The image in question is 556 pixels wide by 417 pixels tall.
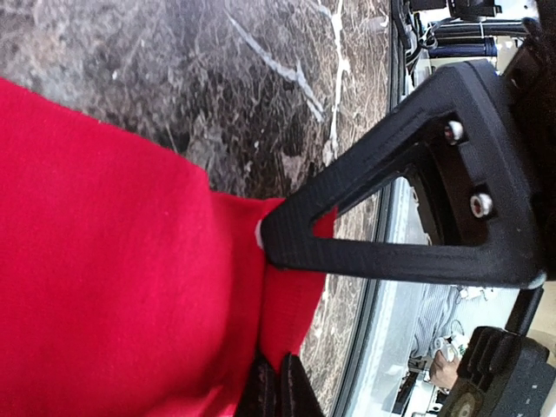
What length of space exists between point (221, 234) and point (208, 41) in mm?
56

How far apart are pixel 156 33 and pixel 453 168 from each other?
91 millimetres

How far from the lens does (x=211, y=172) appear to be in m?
0.084

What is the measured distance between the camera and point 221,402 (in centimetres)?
7.9

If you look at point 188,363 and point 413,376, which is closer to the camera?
point 188,363

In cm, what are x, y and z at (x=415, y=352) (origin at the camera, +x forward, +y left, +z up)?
(83.5, -48.1, -47.3)

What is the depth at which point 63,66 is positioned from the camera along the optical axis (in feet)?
0.151

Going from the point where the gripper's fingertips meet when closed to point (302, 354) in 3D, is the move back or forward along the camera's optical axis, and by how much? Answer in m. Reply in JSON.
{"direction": "forward", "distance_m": 0.049}

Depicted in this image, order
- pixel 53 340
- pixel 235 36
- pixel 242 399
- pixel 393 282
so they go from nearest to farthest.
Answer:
1. pixel 53 340
2. pixel 242 399
3. pixel 235 36
4. pixel 393 282

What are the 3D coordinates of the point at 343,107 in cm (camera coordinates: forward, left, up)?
(16.0, -4.1, 5.8)

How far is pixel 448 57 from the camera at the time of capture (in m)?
0.615

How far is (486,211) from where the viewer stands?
64 millimetres

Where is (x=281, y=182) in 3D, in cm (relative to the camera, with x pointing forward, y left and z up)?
(11.3, -0.4, 1.0)

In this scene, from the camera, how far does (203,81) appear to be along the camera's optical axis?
0.255 ft

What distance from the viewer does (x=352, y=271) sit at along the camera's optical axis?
0.255 feet

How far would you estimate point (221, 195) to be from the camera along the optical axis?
0.268 feet

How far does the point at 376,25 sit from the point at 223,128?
0.231 metres

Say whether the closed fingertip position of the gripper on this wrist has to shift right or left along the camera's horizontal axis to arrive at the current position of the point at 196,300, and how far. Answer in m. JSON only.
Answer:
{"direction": "left", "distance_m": 0.020}

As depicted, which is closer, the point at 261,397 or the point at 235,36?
the point at 261,397

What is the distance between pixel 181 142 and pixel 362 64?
0.170 m

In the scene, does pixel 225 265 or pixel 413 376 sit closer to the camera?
pixel 225 265

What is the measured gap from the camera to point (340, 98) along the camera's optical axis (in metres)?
0.157

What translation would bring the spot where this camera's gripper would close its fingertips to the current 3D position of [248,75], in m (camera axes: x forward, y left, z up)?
(0.002, 0.010, 0.097)

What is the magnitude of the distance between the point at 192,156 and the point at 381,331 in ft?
0.891

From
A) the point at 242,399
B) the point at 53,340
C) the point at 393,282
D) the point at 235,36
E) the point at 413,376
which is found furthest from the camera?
the point at 413,376

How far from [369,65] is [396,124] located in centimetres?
16.0

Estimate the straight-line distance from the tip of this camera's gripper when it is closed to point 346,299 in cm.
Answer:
10.4
